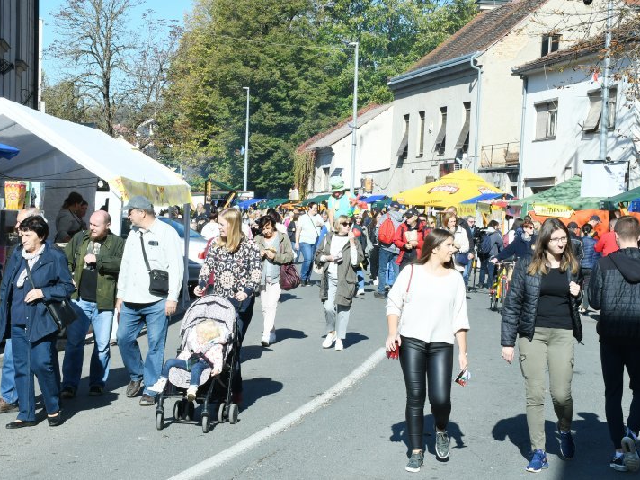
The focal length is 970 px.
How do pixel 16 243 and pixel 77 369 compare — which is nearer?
pixel 77 369

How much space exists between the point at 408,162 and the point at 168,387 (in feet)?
137

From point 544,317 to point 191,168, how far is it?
65019 millimetres

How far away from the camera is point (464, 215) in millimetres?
32129

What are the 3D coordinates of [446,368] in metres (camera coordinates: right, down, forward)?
(0.89, 0.91, 6.89)

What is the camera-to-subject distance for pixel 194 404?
336 inches

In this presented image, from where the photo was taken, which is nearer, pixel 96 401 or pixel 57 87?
pixel 96 401

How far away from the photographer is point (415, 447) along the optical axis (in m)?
6.80

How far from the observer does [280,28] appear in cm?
6656

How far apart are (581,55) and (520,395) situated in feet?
80.5

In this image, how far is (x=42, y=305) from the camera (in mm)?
7935

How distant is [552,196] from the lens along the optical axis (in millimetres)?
26834

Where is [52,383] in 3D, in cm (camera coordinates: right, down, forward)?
(-218, 117, 792)

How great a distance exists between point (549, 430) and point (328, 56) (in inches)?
2478

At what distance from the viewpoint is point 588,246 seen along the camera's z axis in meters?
19.1

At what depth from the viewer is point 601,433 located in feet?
26.9

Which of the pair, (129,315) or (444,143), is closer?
(129,315)

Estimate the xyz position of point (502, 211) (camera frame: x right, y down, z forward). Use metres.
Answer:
(6.34, -0.99, 33.91)

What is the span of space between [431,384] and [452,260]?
90 cm

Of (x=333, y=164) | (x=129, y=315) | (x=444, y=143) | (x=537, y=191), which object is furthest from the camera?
(x=333, y=164)

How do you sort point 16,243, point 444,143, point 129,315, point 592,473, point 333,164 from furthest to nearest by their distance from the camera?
point 333,164 → point 444,143 → point 16,243 → point 129,315 → point 592,473

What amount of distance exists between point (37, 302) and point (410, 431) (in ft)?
10.6

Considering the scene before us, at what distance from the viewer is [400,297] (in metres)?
6.95
